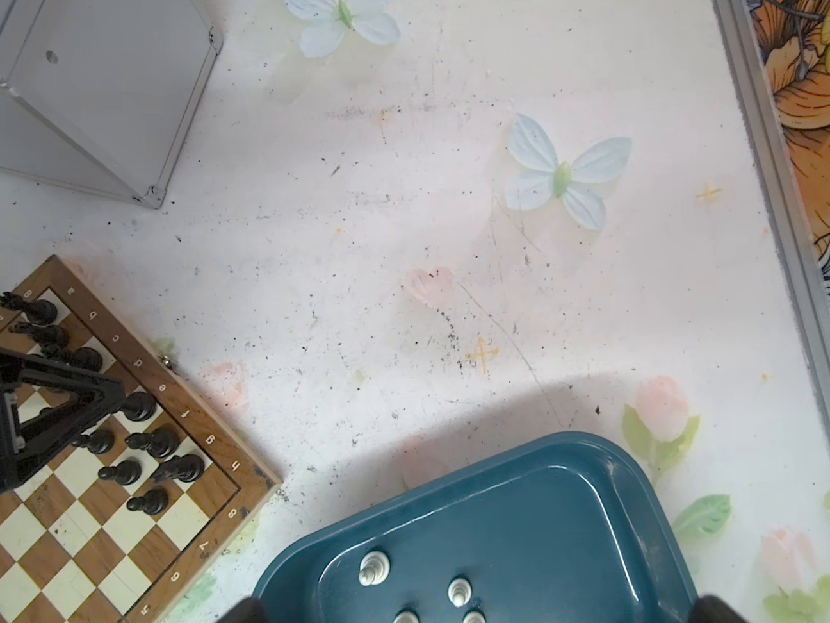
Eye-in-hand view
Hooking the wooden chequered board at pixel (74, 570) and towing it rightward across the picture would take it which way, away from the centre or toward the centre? toward the centre
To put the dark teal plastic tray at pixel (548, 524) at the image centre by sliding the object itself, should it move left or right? left
